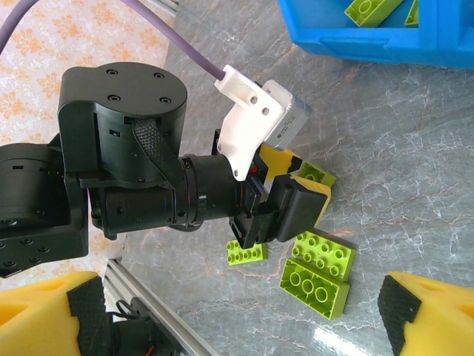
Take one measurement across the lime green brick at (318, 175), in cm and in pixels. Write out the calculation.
Actual size ~ 4.0 cm
Endpoints: (301, 168), (335, 182)
Apparent size = sqrt((335 - 301)**2 + (182 - 168)**2) = 37 px
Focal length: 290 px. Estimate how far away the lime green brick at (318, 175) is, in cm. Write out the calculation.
Depth = focal length * actual size / apparent size = 290 * 4.0 / 37 = 31.4 cm
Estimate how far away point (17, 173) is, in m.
0.17
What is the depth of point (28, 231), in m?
0.17
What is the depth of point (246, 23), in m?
0.49
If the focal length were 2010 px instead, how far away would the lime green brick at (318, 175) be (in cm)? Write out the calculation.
Depth = focal length * actual size / apparent size = 2010 * 4.0 / 37 = 217.3 cm
